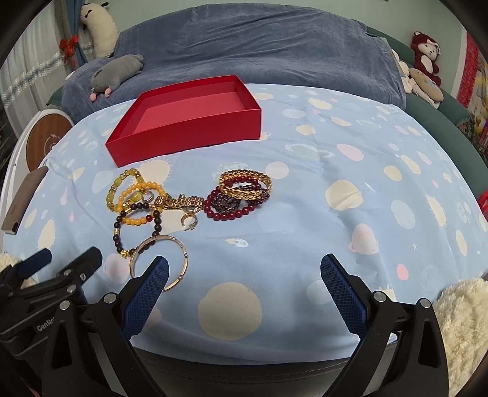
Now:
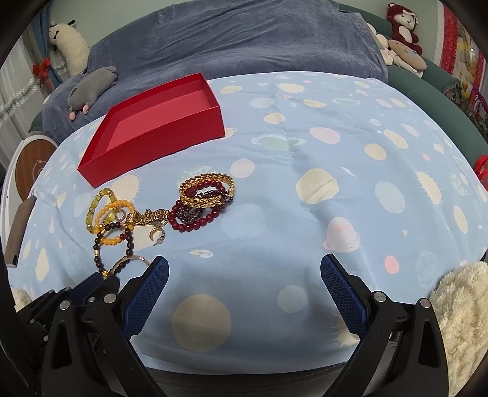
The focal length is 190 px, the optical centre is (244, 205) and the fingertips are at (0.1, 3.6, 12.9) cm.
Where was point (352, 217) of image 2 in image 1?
[373, 225]
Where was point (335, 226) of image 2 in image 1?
[359, 231]
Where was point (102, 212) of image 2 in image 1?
[128, 190]
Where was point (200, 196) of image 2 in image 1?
[240, 189]
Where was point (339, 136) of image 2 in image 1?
[363, 155]
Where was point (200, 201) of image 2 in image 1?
[241, 192]
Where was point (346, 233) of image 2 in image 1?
[368, 238]
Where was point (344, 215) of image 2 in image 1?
[367, 222]
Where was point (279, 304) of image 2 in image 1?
[308, 296]
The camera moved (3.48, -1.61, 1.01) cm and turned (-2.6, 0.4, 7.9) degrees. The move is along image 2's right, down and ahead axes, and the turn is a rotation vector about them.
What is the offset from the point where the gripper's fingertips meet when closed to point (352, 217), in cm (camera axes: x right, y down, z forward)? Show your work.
In image 1: (373, 225)
Lens distortion: too large to triangulate
Depth by eye ≈ 16.0 cm
Right of the camera ≈ 10.2 cm
Down from the camera ≈ 1.1 cm
From the fingertips = (right, down, depth) − fingertips = (10.2, 1.1, 16.0) − (0.1, 3.6, 12.9) = (10.1, -2.5, 3.1) cm
Between the fingers? no
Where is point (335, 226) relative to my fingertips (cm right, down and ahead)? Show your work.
In image 1: (359, 231)
Lens distortion: too large to triangulate
Depth by eye ≈ 15.4 cm
Right of the camera ≈ 8.0 cm
Down from the camera ≈ 1.8 cm
From the fingertips = (right, down, depth) − fingertips = (8.0, 1.8, 15.4) − (0.1, 3.6, 12.9) = (7.9, -1.8, 2.5) cm
Between the fingers? no
